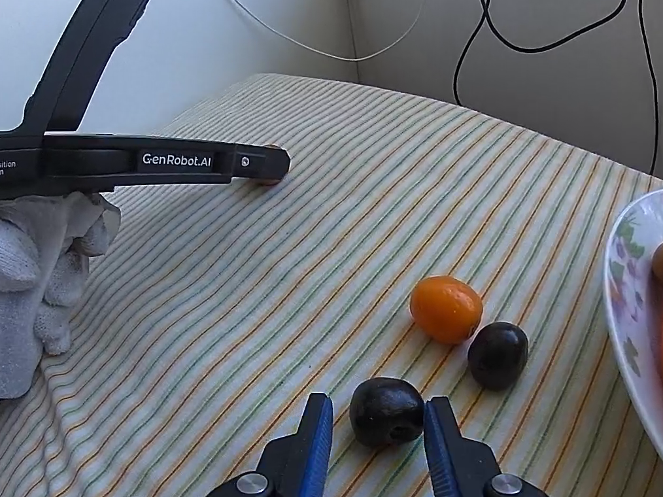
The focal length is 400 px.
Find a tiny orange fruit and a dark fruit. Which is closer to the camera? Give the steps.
Tiny orange fruit: pixel (444, 307), depth ≈ 14.4 cm
Dark fruit: pixel (387, 407), depth ≈ 12.0 cm
Comparison: 12.0 < 14.4
Closer to the camera: dark fruit
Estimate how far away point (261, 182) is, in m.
0.241
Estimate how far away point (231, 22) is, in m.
0.344
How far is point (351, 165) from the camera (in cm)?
23.7
